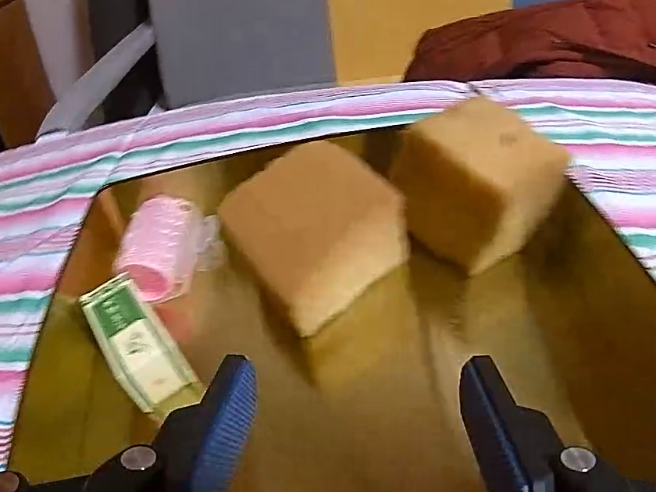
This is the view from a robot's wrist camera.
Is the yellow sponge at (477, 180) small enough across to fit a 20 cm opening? Yes
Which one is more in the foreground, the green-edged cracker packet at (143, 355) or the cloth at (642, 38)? The green-edged cracker packet
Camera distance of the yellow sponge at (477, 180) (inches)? 8.4 in
